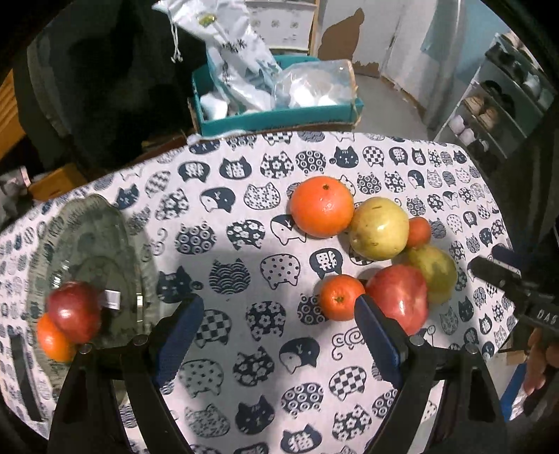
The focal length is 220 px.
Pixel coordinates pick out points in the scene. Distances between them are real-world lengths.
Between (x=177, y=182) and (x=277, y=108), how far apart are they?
28.7 centimetres

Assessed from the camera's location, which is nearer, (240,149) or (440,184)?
(240,149)

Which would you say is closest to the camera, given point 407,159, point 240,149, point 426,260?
point 426,260

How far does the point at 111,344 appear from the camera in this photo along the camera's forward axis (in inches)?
6.23

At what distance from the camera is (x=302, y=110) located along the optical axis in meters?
0.368

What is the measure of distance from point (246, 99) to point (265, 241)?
315 mm

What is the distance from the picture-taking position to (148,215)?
21.2 cm

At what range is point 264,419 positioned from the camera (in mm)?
134

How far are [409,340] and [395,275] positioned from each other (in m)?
0.114

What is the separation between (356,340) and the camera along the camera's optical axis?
19.1 centimetres

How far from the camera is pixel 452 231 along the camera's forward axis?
27.0 centimetres

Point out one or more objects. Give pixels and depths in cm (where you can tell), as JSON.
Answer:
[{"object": "cat-print tablecloth", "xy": [244, 245], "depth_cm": 21.6}, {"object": "yellow apple", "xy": [378, 228], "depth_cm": 19.2}, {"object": "tangerine", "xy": [52, 339]}, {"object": "glass bowl", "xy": [93, 242]}, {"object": "teal box", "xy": [279, 115], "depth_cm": 36.2}, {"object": "dark coat", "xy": [114, 69]}]

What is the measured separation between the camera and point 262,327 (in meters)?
0.183

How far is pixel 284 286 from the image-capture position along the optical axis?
0.208 m

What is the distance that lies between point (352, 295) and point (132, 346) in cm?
16.6

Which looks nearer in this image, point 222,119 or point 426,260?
point 426,260

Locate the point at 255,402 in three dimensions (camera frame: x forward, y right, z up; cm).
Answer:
(14.0, -2.1, -15.0)

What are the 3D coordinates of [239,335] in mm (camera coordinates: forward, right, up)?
(172, -35, -95)
